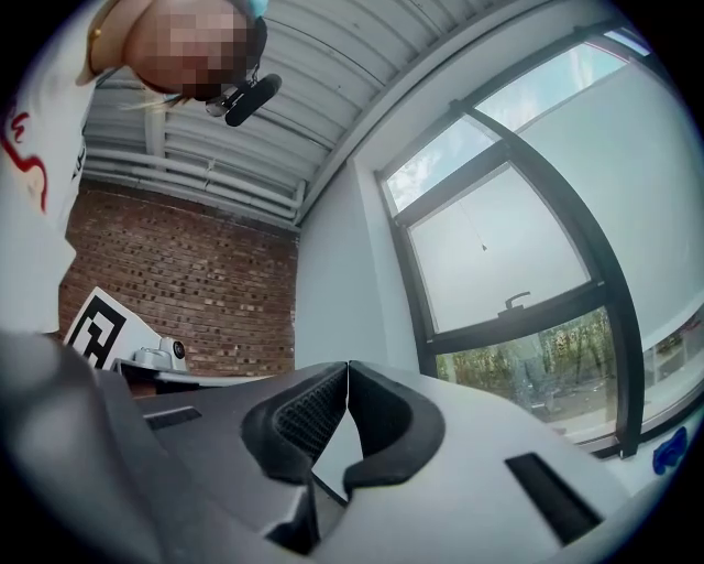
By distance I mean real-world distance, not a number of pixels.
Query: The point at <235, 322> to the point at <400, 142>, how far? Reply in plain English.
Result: Going straight from the point at <235, 322> to the point at <400, 142> covers 214.2 cm.
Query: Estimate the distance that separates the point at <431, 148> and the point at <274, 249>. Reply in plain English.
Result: distance from the point at <431, 148> to the point at <274, 249> is roughly 183.2 cm
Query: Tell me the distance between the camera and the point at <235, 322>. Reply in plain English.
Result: The distance from the camera to the point at <235, 322> is 126.7 cm.
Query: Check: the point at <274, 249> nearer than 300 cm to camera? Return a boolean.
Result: True
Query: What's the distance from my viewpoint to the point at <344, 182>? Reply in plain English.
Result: Measured from the camera, the point at <344, 182> is 133.8 cm away.
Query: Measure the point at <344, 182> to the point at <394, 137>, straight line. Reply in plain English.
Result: The direct distance between the point at <344, 182> and the point at <394, 137> works out to 58.8 cm.
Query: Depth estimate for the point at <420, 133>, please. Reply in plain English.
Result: The point at <420, 133> sits 108.4 cm from the camera.
